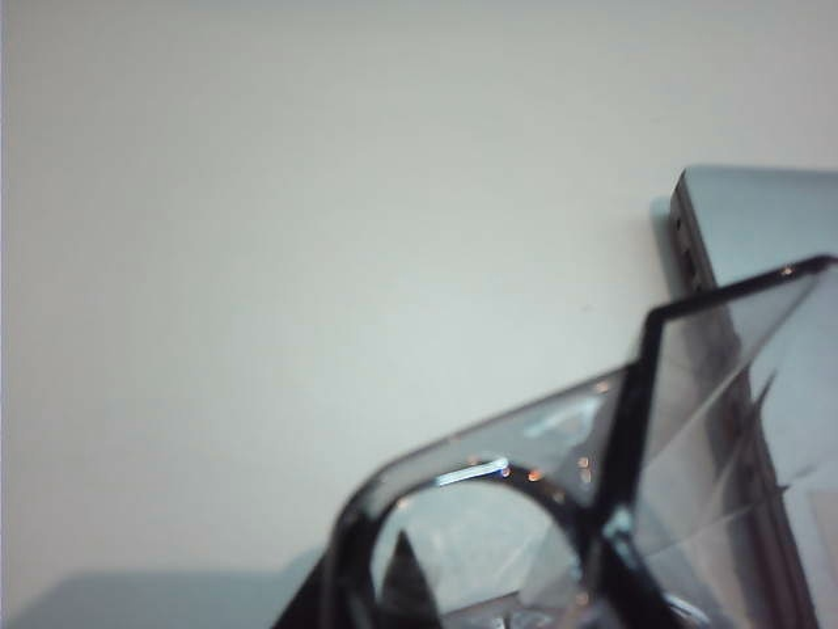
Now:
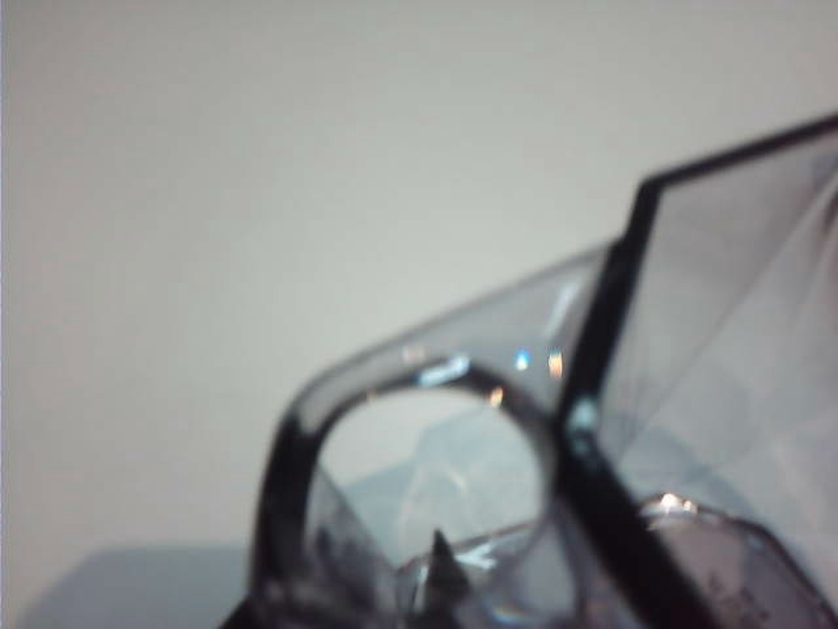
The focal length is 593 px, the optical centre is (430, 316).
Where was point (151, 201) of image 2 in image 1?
[73, 230]
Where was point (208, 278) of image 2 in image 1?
[124, 302]
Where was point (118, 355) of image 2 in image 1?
[39, 373]
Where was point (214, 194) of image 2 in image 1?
[132, 224]
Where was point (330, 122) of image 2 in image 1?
[244, 158]
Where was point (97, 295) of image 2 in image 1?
[20, 318]
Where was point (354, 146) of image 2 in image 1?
[265, 181]
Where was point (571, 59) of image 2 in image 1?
[464, 106]
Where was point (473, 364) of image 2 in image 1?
moved
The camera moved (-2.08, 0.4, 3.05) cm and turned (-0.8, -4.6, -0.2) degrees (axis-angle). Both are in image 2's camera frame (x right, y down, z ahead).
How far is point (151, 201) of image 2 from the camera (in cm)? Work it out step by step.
Match in image 1: (73, 230)
Lens distortion: small
Corrected for the turn = (73, 230) rotated by (0.8, 4.6, 0.2) degrees = (135, 224)
Shift in y = 224 - 201 = 23 px
Pixels from centre = 224 - 316 = -92 px
Depth = (focal length * move down - pixels from centre * move ahead) / shift = (593 * 0.4 - (-92) * 3.05) / 23 = (237.2 - (-280.6)) / 23 = 517.8 / 23 = 22.5 cm
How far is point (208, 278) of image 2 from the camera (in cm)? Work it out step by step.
Match in image 1: (124, 302)
Lens distortion: small
Corrected for the turn = (124, 302) rotated by (0.8, 4.6, 0.2) degrees = (182, 293)
Shift in x = 182 - 208 = -26 px
Pixels from centre = 182 - 430 = -248 px
Depth = (focal length * move right - pixels from centre * move ahead) / shift = (593 * (-2.08) - (-248) * 3.05) / (-26) = (-1233.44 - (-756.4)) / (-26) = -477.04 / (-26) = 18.3 cm
